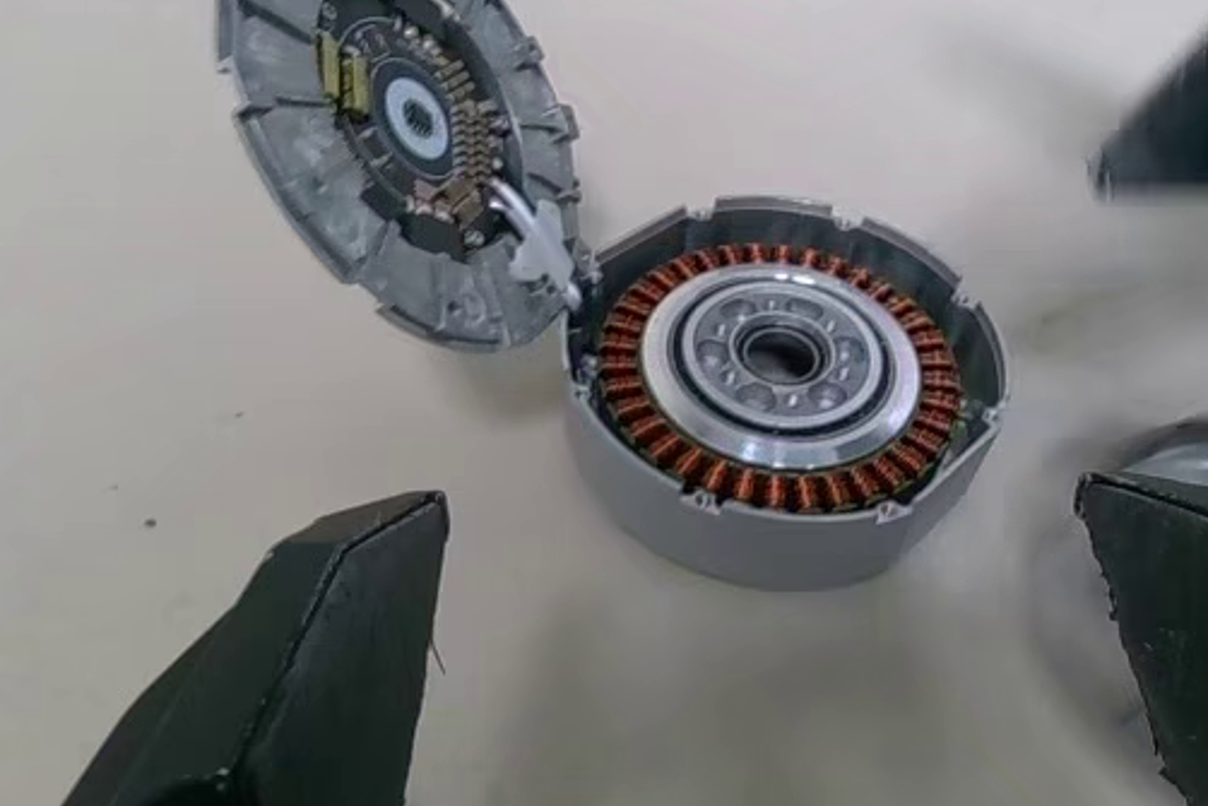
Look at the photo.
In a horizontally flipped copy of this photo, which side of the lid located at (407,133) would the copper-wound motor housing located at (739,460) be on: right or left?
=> Left.
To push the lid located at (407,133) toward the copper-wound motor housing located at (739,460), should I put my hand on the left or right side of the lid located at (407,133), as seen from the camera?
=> Left.
